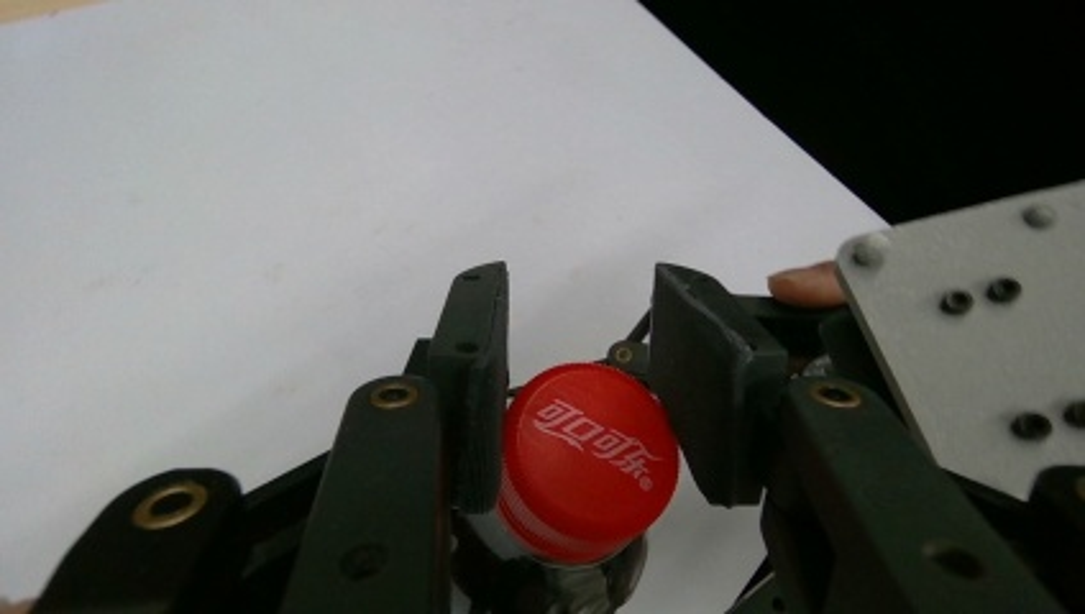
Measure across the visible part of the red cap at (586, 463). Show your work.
Real span ≈ 2.9 cm
Edge pixels: (505, 463), (676, 463)
Span in the image = 676 - 505 = 171 px
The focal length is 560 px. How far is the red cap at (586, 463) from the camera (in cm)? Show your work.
Distance = focal length · real span / span in the image = 560 · 2.9 / 171 = 9.5 cm
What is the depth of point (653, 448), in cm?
9.4
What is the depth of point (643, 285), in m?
0.343
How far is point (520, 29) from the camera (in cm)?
41.4
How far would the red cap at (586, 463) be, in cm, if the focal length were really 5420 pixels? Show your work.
Distance = focal length · real span / span in the image = 5420 · 2.9 / 171 = 91.9 cm
